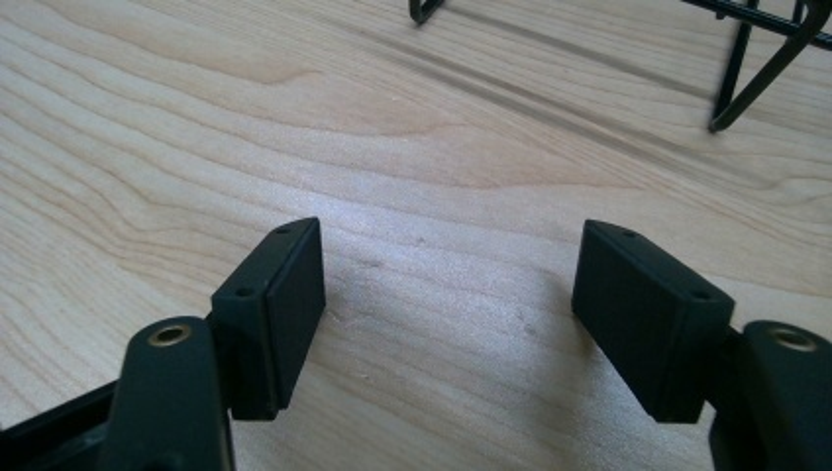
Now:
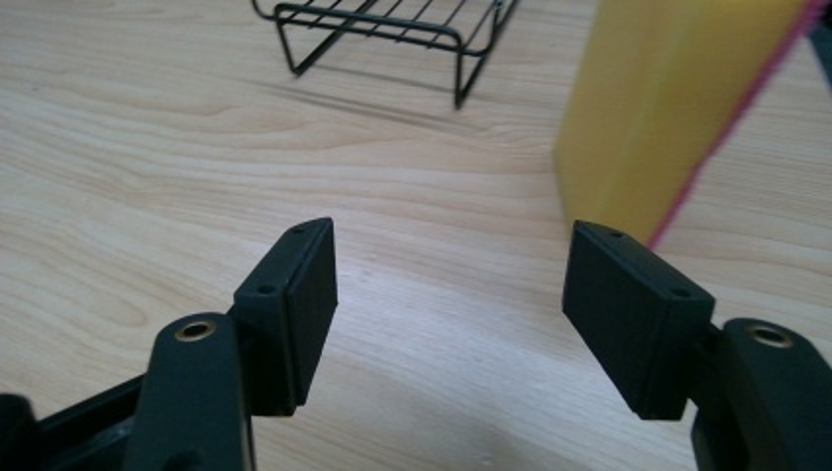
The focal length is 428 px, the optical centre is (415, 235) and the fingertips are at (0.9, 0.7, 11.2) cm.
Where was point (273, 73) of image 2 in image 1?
[379, 13]
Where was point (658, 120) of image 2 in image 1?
out of view
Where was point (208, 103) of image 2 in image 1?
[269, 58]
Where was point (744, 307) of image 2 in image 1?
out of view
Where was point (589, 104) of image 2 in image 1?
out of view
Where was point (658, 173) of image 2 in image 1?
out of view
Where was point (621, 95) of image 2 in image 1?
out of view
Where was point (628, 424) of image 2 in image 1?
out of view
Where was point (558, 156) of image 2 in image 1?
out of view
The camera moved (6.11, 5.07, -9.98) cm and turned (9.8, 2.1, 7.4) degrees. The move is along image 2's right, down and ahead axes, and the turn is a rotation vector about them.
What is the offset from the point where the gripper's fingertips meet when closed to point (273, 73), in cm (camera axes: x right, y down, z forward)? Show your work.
Match in image 1: (379, 13)
Lens distortion: small
Without the rotation = (379, 13) rotated by (-9.8, -2.1, -7.4) degrees = (344, 105)
Shift in x = 344 − 273 = 71 px
Pixels from centre = 344 − 415 = -71 px
Depth = (focal length × move right − pixels from centre × move ahead) / shift = (428 × 6.11 − (-71) × (-9.98)) / 71 = (2615.08 − 708.58) / 71 = 1906.5 / 71 = 26.9 cm
Right of the camera = (x − centre x) × depth / focal length = (273 − 415) × 26.9 / 428 = -8.9 cm
Down from the camera = (y − centre y) × depth / focal length = (73 − 235) × 26.9 / 428 = -10.2 cm
Offset = (right, down, depth) − fingertips = (-8.9, -10.2, 26.9) − (0.9, 0.7, 11.2) = (-9.8, -10.9, 15.7) cm
Between the fingers? no
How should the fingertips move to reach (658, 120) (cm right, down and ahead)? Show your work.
Match in image 1: out of view, so can't triangulate
Depth by eye ≈ 12.0 cm
Right of the camera = (x − centre x) × depth / focal length = (658 − 415) × 12.0 / 428 = 6.8 cm
Down from the camera = (y − centre y) × depth / focal length = (120 − 235) × 12.0 / 428 = -3.2 cm
Offset = (right, down, depth) − fingertips = (6.8, -3.2, 12.0) − (0.9, 0.7, 11.2) = (5.9, -3.9, 0.8) cm
Between the fingers? no
